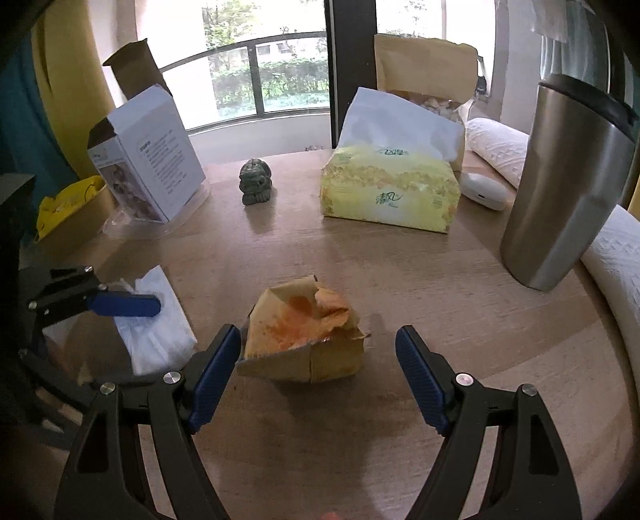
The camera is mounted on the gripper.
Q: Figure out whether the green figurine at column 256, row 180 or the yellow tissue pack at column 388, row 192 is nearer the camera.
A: yellow tissue pack
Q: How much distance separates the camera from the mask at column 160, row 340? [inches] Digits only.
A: 5.1
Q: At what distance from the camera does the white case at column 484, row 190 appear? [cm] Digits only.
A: 21.6
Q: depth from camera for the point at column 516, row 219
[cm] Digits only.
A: 14.7
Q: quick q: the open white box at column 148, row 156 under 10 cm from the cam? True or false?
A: false
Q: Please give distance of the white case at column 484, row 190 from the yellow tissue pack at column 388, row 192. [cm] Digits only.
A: 13.1
